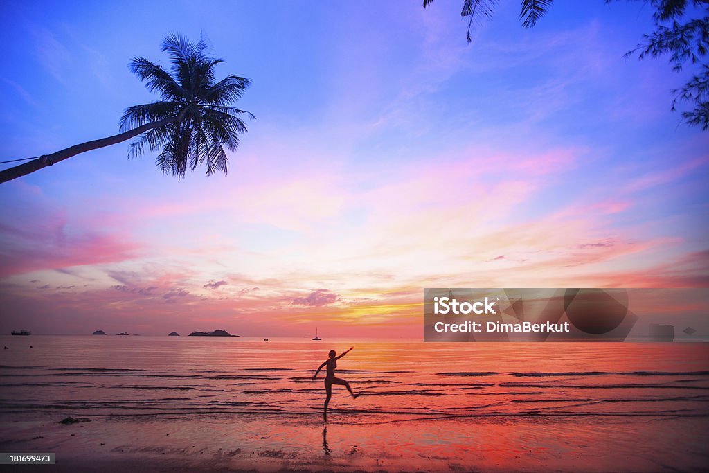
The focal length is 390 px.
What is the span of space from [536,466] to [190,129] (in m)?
21.5

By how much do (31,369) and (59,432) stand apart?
27477 mm

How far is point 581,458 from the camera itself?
10.3m

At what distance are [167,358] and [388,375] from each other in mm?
34863

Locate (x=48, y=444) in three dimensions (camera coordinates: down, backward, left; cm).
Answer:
(605, -1138, 890)

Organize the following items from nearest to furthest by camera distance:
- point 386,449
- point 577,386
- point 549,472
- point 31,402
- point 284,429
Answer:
1. point 549,472
2. point 386,449
3. point 284,429
4. point 31,402
5. point 577,386

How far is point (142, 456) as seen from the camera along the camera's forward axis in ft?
33.3

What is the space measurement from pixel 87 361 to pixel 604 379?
49.1 m

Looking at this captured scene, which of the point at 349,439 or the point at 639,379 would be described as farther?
the point at 639,379

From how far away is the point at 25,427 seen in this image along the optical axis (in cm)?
1347

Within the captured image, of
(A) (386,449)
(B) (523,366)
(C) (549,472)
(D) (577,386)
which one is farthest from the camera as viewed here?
(B) (523,366)

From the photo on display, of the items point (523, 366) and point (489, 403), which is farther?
point (523, 366)

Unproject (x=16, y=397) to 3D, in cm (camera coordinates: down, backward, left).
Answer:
(812, -1977, 1710)

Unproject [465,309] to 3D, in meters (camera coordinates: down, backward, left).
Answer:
(6.47, -34.47, -9.79)

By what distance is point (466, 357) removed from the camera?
51.2 metres

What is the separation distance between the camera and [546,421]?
14.9m

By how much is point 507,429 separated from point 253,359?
144 feet

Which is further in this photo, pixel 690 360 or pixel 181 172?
pixel 690 360

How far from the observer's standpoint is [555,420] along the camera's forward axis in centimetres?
1514

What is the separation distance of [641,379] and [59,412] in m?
34.4

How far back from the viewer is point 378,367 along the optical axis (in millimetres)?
39406

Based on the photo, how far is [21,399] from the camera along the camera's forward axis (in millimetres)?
19188

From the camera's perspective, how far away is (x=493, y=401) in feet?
63.3
